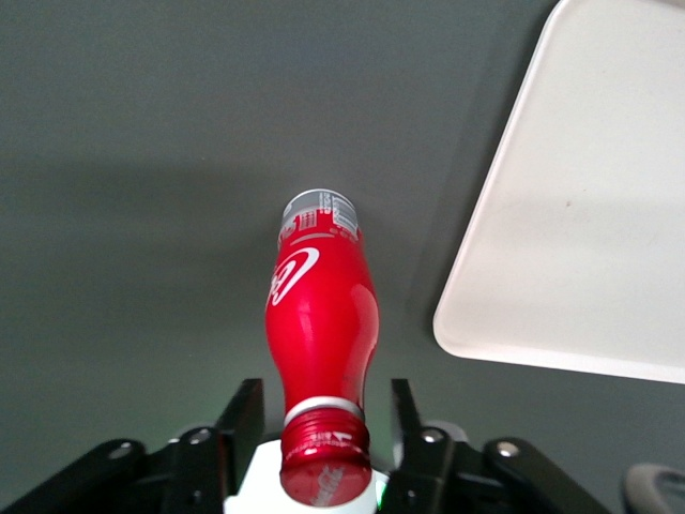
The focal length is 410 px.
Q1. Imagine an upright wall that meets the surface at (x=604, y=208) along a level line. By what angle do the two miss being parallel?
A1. 89 degrees

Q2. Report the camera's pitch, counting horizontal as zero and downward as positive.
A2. 62 degrees

